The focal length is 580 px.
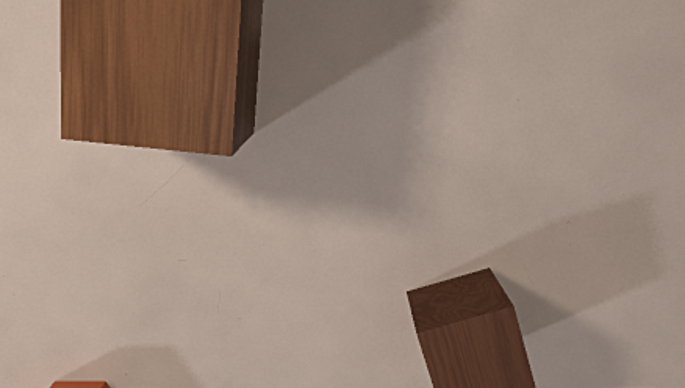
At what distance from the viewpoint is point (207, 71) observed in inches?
6.89

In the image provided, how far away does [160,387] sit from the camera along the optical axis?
25.6cm

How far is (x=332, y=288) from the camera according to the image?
244 millimetres

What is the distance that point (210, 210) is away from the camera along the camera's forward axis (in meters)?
0.235

